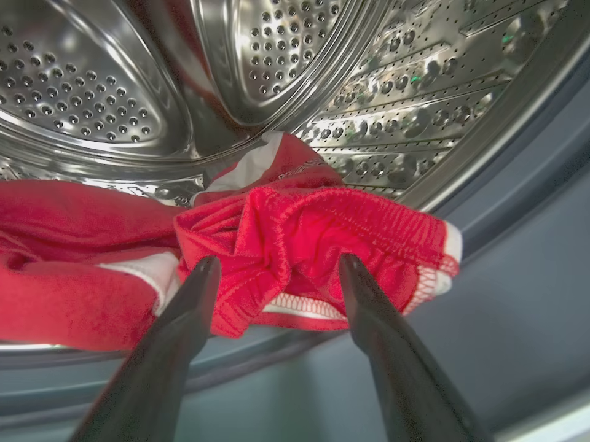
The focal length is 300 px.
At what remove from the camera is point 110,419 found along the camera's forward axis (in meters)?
0.049

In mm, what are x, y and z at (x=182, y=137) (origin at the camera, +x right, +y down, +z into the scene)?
(-138, -101, 362)

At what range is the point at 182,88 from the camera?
1.097 feet

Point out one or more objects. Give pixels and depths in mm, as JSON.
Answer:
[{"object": "steel drum", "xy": [70, 92], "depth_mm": 299}]

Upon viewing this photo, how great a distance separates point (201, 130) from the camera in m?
0.366

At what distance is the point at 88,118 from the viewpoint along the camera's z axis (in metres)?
0.319

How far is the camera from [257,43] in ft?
1.078

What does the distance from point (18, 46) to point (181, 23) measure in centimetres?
15.3

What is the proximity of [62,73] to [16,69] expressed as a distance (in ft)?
0.132

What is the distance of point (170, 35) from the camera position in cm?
29.6

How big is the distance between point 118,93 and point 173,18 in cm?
9.8

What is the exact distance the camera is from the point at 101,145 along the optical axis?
338mm

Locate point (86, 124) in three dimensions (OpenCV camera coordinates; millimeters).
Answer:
(-233, -109, 321)

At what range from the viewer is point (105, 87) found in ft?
1.007

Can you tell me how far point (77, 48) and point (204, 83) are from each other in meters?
0.123
